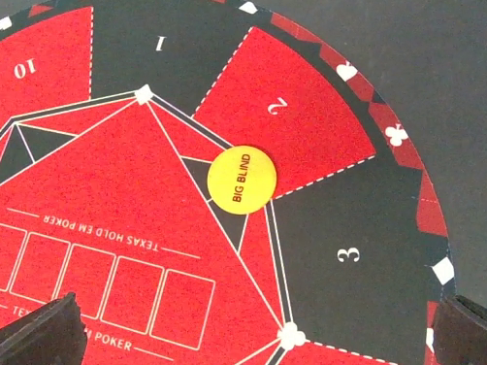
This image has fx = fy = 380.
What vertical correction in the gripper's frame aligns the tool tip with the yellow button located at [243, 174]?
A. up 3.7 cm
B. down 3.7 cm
B. down 3.7 cm

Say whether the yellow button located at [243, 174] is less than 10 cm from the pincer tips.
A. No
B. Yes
A. No

